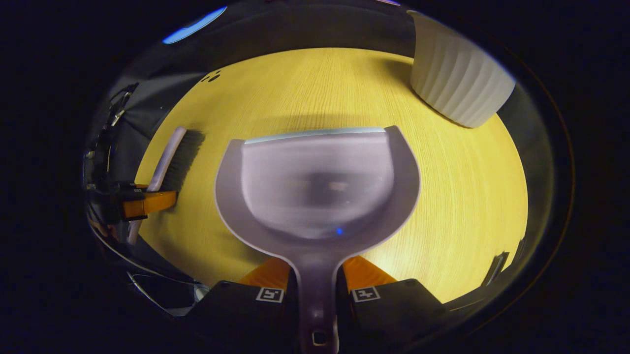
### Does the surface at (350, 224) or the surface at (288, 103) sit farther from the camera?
the surface at (288, 103)

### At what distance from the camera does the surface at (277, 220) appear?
around 14.9 centimeters

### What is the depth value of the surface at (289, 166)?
around 16.6 centimeters

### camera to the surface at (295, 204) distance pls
around 15.5 centimeters

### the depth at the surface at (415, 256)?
around 12.8 centimeters

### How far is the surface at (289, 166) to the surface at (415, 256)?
around 17.8 centimeters

